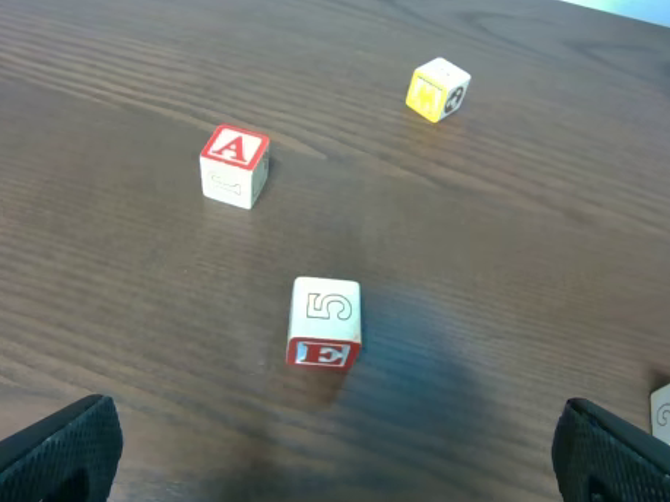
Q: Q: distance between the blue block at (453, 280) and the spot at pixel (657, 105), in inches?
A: blue block not found
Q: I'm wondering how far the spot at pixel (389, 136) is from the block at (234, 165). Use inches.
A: 5.0 in
